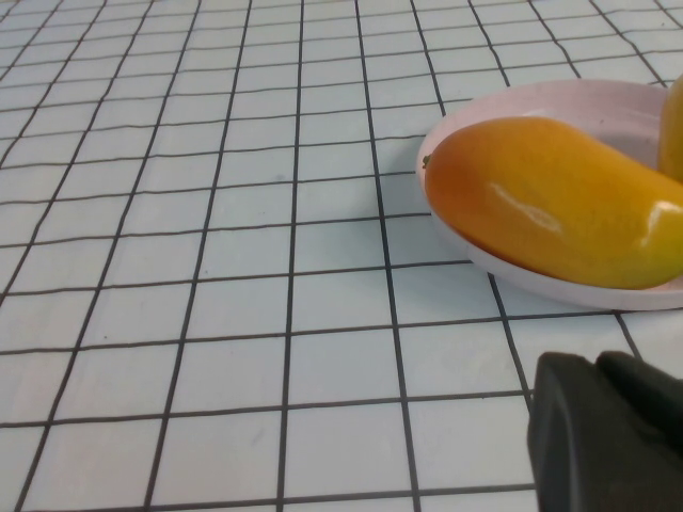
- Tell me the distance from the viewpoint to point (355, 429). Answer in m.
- 0.25 meters
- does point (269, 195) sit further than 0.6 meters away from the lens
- no
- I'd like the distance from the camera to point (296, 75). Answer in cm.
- 46 centimeters
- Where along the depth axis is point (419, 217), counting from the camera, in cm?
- 34 centimeters
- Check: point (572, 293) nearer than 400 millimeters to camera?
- yes
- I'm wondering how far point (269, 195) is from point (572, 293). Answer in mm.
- 171 millimeters
